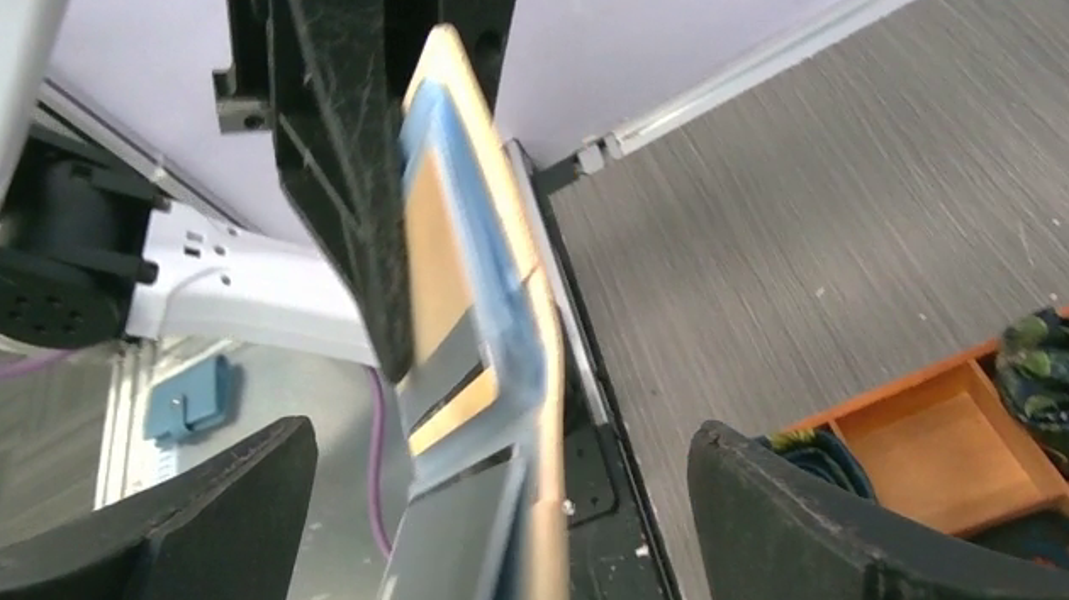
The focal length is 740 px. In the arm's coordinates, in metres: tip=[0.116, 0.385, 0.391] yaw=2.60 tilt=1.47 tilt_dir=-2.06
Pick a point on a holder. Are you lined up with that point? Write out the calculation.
Holder: pixel (475, 250)
Spot straight below the gripper: (495, 431)
Offset right in the image ≈ 0.010 m, after correcting for the viewing angle (in raw pixels, the point is left of the landing spot)
Offset up in the image ≈ 0.024 m
Image right, in the arm's axes = (cos(yaw), sin(yaw)) = (cos(2.60), sin(2.60)) = (-0.857, 0.516)
Image up, in the arm's axes = (-sin(yaw), cos(yaw)) = (-0.516, -0.857)
Move = offset right × image right + offset up × image up = 0.010 × (-0.857, 0.516) + 0.024 × (-0.516, -0.857) = (-0.021, -0.015) m
New position = tip + move = (0.116, 0.385) + (-0.021, -0.015) = (0.095, 0.370) m
Length of the move = √((-0.021)² + (-0.015)²) = 0.026 m
Lined up (within 0.02 m)? 0.026 ≥ 0.02, so no
